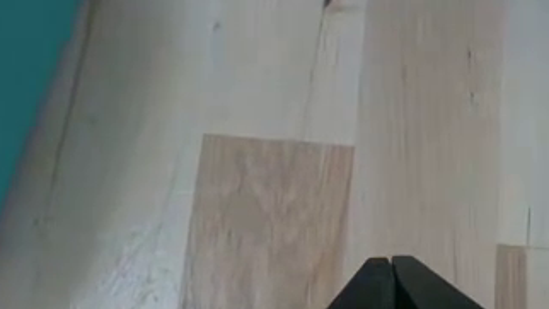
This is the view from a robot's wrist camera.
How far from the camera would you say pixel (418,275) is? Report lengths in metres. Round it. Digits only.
0.09

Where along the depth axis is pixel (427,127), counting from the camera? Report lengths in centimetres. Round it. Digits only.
17

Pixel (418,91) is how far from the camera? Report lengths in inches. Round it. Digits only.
7

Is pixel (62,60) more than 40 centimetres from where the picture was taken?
nope

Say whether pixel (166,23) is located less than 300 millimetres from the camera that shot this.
yep

